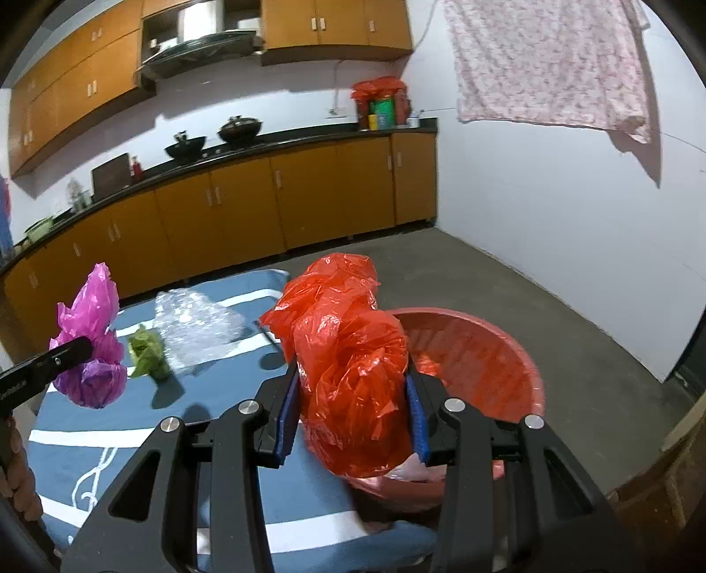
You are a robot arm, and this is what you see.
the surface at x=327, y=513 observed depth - 16.1 cm
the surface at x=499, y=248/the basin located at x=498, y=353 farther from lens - the surface at x=499, y=248
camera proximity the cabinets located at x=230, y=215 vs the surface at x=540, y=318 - the surface at x=540, y=318
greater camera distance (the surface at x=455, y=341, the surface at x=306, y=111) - the surface at x=306, y=111
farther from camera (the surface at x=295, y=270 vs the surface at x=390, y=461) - the surface at x=295, y=270
